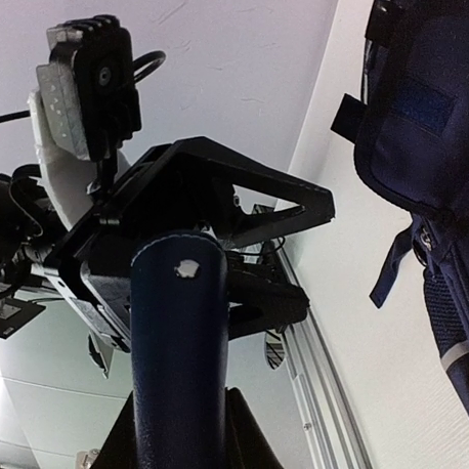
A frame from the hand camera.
If a printed copy of the photo were rotated by 180 degrees once, where would the dark strap at pixel [400, 246] be, right or left? -> Left.
Suppose the robot wants the dark strap at pixel [400, 246] to leave its view as fast as possible. Should it rotate the camera right or left? -> Left.
Suppose you stand behind the camera facing the same way. Which shoulder, left or right, is the navy bag at pixel [439, 133] closer to? -> Right.
To push the navy bag at pixel [439, 133] off the nearer of the photo's left and right edges, which side of it do I poke, left or right? -> Left.
